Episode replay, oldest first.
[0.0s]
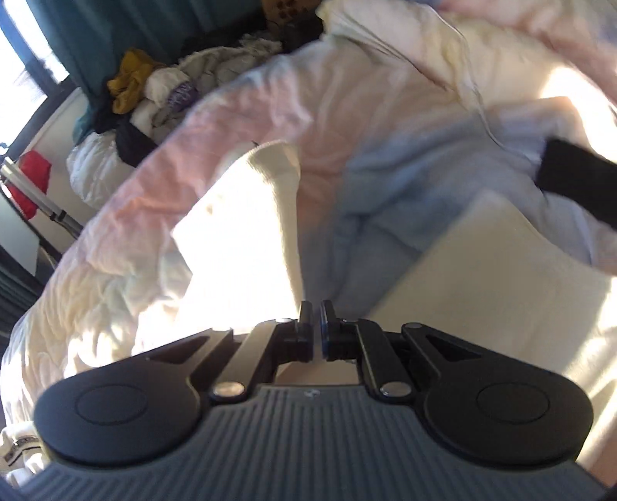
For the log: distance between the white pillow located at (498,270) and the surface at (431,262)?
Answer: Looks like 0.063 m.
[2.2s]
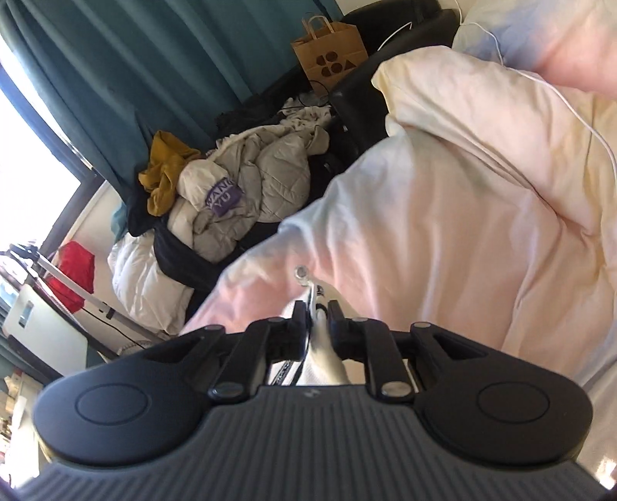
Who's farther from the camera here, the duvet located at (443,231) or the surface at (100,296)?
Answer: The surface at (100,296) is further.
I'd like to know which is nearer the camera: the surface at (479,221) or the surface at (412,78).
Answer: That would be the surface at (479,221).
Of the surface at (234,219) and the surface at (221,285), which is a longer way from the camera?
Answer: The surface at (234,219), it's more distant.
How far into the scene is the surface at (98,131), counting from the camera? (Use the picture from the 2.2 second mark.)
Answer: The depth is 0.853 m.
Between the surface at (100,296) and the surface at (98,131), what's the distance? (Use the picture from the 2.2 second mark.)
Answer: Just about 0.777 m.
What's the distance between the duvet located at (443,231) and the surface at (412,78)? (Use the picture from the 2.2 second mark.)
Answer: About 0.271 m.
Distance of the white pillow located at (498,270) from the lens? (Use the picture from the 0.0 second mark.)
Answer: Its depth is about 0.211 m.
